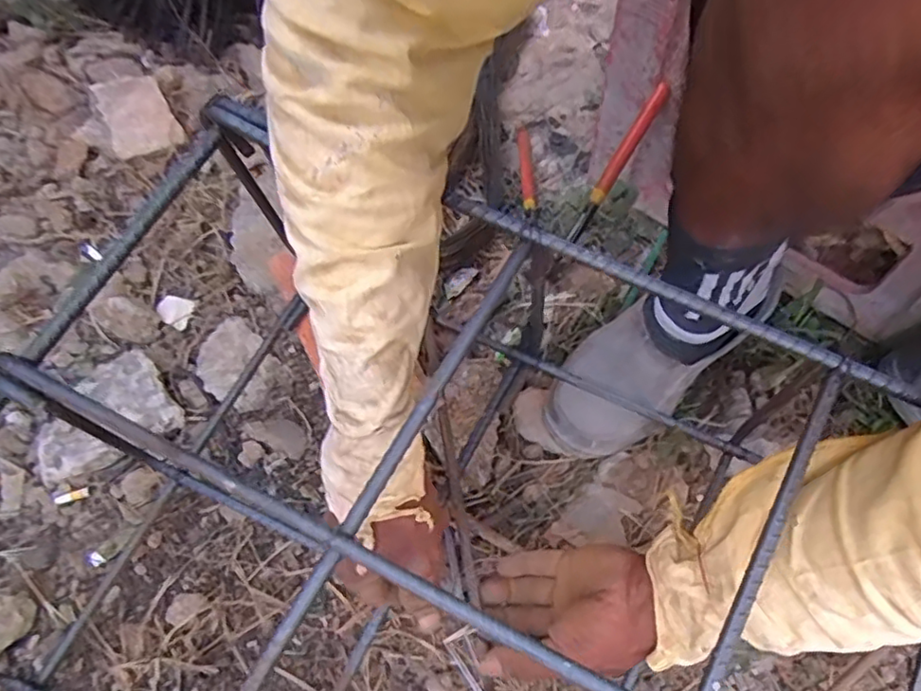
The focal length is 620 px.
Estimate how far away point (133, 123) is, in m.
0.690
